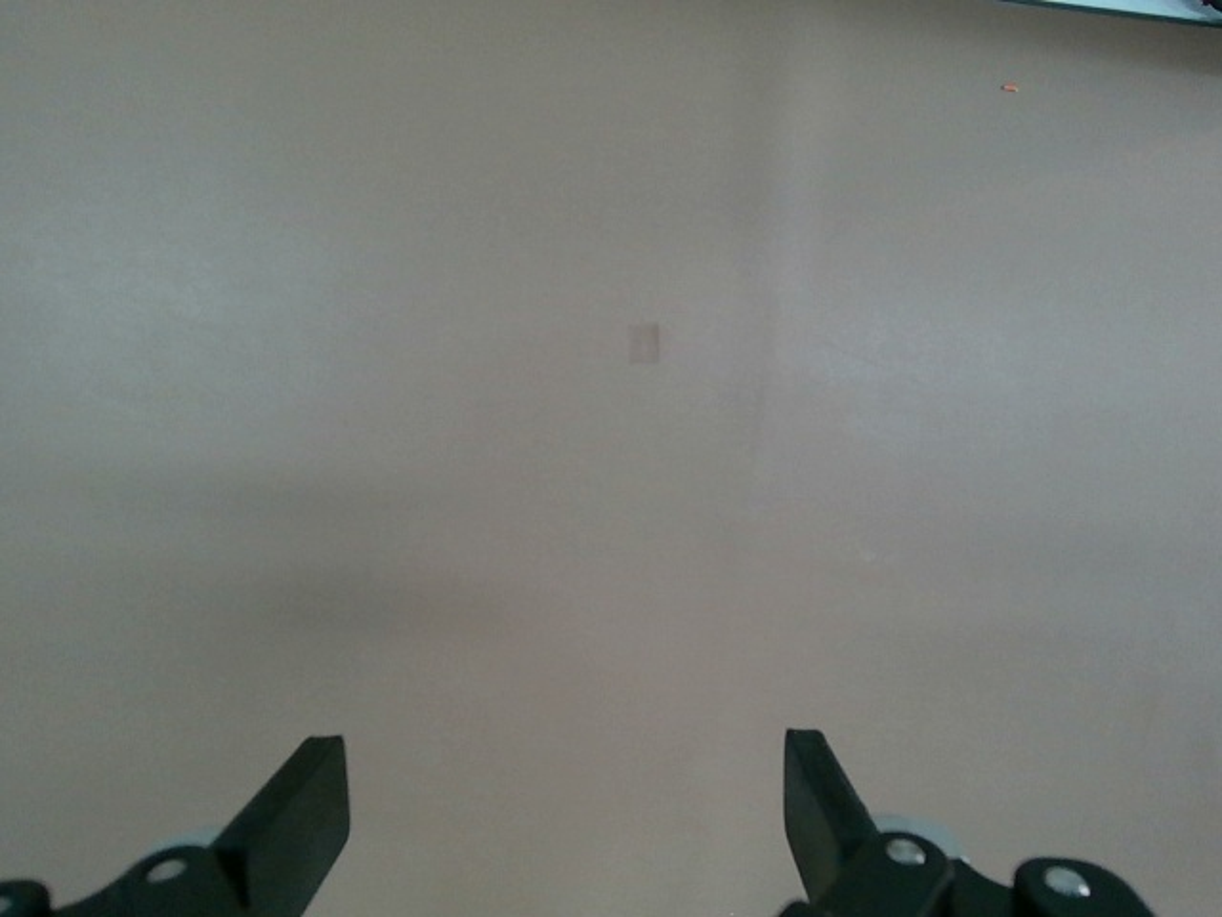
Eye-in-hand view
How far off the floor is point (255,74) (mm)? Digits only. 0
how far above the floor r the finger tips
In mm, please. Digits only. 405
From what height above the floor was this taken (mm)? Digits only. 563
